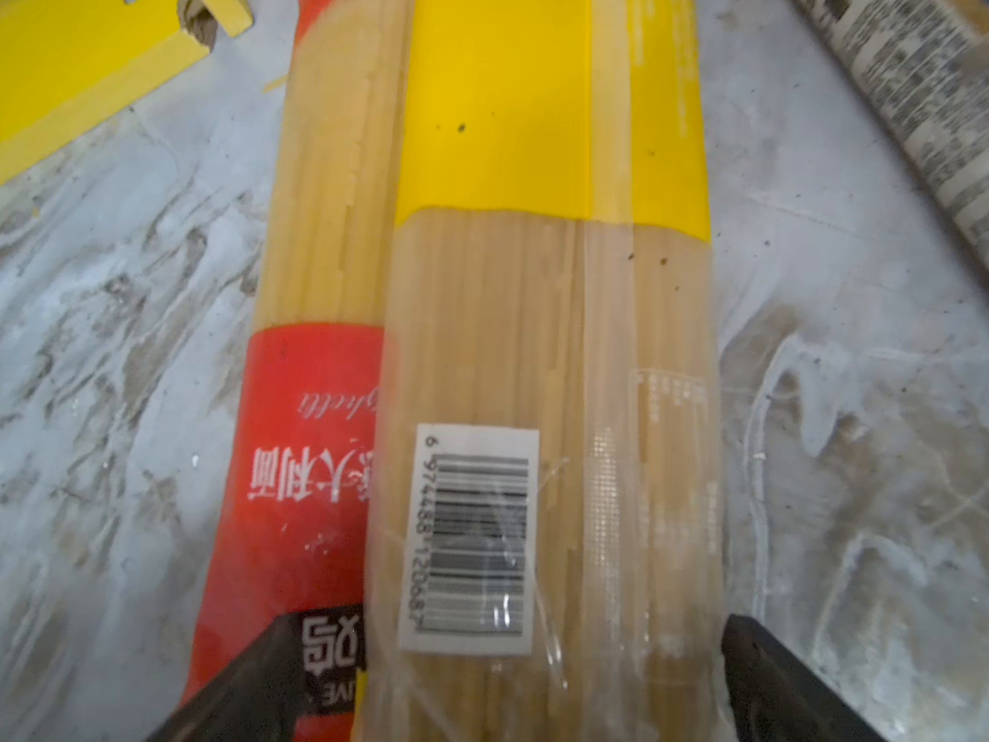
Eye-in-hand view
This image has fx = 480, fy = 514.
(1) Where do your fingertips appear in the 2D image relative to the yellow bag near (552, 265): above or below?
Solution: below
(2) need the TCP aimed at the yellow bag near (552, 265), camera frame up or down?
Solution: up
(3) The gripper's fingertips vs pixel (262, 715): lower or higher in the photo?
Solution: higher
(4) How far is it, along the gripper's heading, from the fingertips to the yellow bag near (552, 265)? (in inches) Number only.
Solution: 1.6
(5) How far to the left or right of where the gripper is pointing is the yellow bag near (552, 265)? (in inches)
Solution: 0.4 right
